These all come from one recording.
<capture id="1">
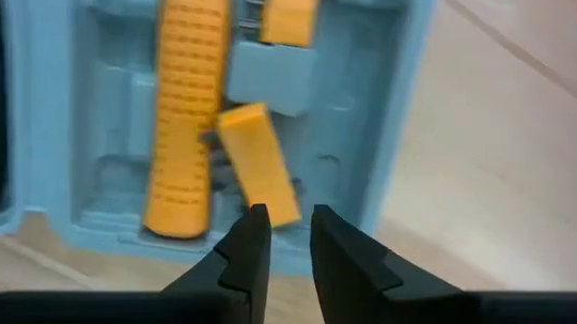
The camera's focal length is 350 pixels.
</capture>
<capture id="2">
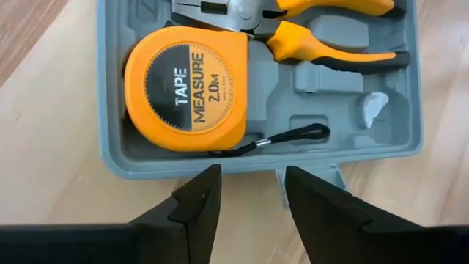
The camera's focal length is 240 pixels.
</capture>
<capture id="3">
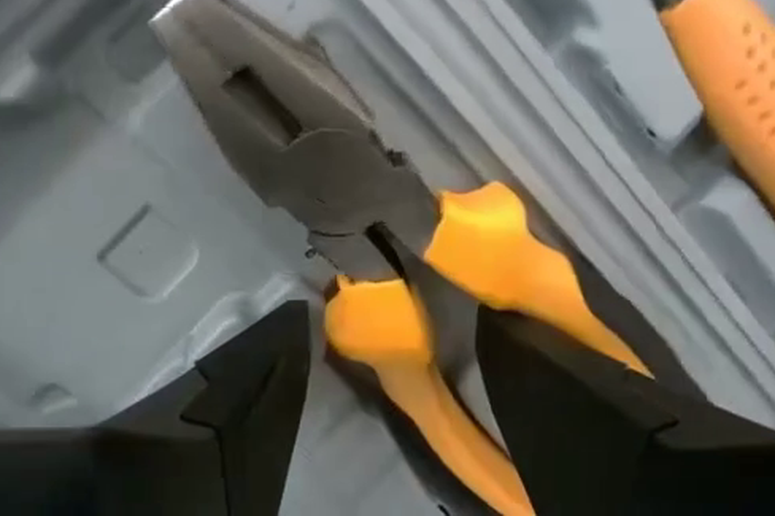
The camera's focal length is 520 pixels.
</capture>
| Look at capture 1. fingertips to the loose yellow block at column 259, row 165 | left by 1.3 cm, up by 1.1 cm, forward by 2.4 cm |
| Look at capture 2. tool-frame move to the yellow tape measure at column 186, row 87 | left by 3.3 cm, up by 3.8 cm, forward by 1.4 cm |
